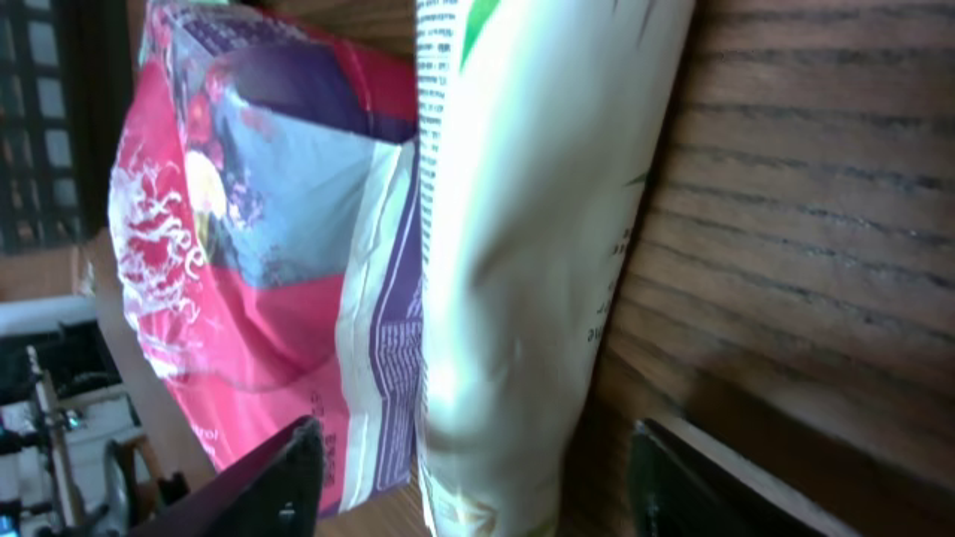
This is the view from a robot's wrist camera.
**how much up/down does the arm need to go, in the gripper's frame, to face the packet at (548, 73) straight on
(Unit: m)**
0.068 up

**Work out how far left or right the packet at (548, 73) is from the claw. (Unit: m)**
0.011 to the right

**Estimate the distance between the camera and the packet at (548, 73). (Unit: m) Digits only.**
0.067

